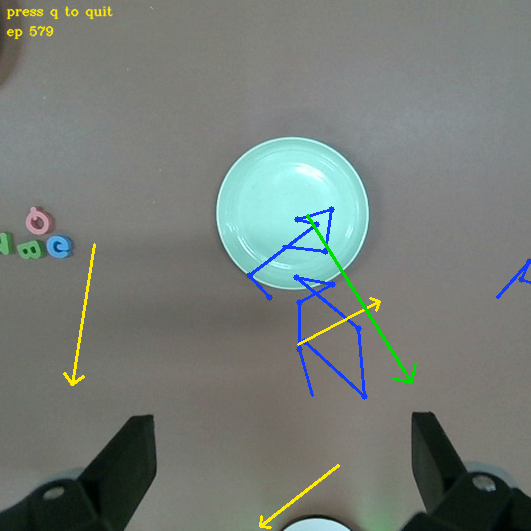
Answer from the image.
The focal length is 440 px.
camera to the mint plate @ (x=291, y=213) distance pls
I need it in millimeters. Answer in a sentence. It's roughly 586 mm from the lens.
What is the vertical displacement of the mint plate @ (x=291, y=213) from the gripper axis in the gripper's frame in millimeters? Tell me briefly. 77 mm up in the wrist view.
